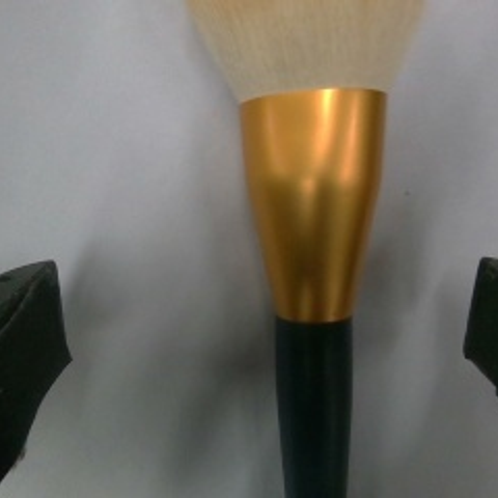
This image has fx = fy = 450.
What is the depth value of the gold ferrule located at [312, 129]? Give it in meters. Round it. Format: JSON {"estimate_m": 0.08}
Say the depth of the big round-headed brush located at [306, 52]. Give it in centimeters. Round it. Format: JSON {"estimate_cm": 8}
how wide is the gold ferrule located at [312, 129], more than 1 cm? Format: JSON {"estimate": true}
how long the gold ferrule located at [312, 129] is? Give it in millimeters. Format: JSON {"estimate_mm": 44}
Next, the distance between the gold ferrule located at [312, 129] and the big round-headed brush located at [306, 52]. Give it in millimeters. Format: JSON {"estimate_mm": 13}
